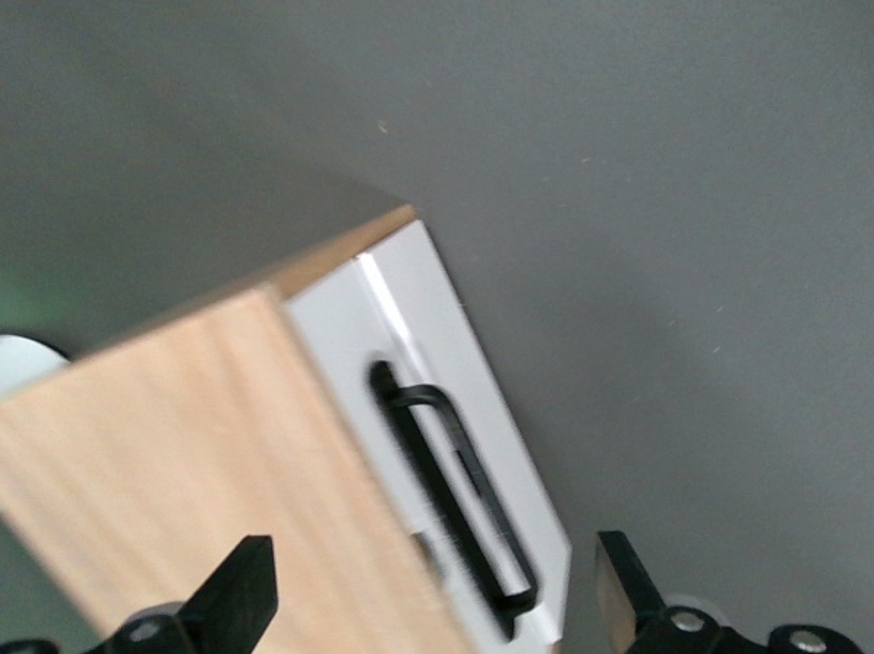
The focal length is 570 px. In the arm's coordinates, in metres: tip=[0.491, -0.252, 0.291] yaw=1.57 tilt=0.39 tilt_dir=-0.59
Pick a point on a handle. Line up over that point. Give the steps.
Handle: at (398, 401)
Spot straight below the gripper: (545, 285)
Gap right in the image: about -0.064 m
Gap up in the image: about -0.024 m
Image right, in the arm's axes = (cos(yaw), sin(yaw)) = (cos(1.57), sin(1.57)) = (0.001, 1.000)
Image up, in the arm's axes = (-sin(yaw), cos(yaw)) = (-1.000, 0.001)
Move = gap right * image right + gap up * image up = -0.064 * (0.001, 1.000) + (-0.024) * (-1.000, 0.001) = (0.024, -0.064) m
Goal = tip + move = (0.491, -0.252) + (0.024, -0.064) = (0.515, -0.316) m
Length of the move = sqrt(0.024^2 + (-0.064)^2) = 0.068 m
Lined up to begin with (within 0.02 m)? 0.068 >= 0.02, so no
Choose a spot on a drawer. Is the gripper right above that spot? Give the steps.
Drawer: at (388, 307)
Spot straight below the gripper: (545, 285)
Gap right in the image: about -0.082 m
Gap up in the image: about 0.015 m (measured parallel to the ground, though from here the point appears below the landing spot)
Image right, in the arm's axes = (cos(yaw), sin(yaw)) = (cos(1.57), sin(1.57)) = (0.001, 1.000)
Image up, in the arm's axes = (-sin(yaw), cos(yaw)) = (-1.000, 0.001)
Move = gap right * image right + gap up * image up = -0.082 * (0.001, 1.000) + 0.015 * (-1.000, 0.001) = (-0.015, -0.082) m
Goal = tip + move = (0.491, -0.252) + (-0.015, -0.082) = (0.476, -0.334) m
Length of the move = sqrt((-0.015)^2 + (-0.082)^2) = 0.083 m
Lined up (within 0.02 m)? 0.083 >= 0.02, so no
